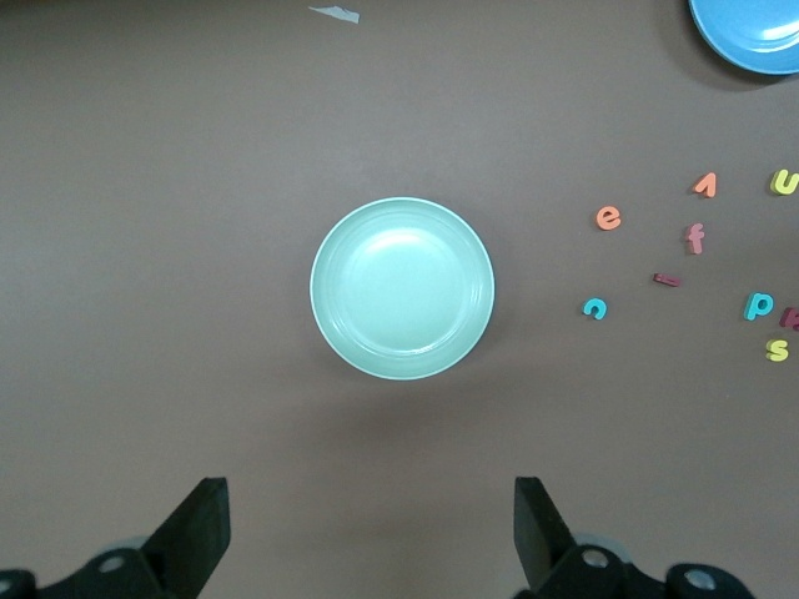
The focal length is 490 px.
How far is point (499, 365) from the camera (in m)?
0.554
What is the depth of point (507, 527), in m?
0.579
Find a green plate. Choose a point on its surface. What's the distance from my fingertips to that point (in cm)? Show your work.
Where the fingertips would meet: at (373, 487), depth ≈ 16.4 cm
Green plate: at (401, 275), depth ≈ 53.6 cm
Forward = object depth - fingertip depth = 53.6 - 16.4 = 37.2 cm
Right of the fingertips ≈ 0.8 cm
Down from the fingertips ≈ -9.5 cm
Distance = √(forward² + right² + down²) = √(37.2² + 0.8² + (-9.5)²) = 38.4 cm
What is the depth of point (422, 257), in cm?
53.3
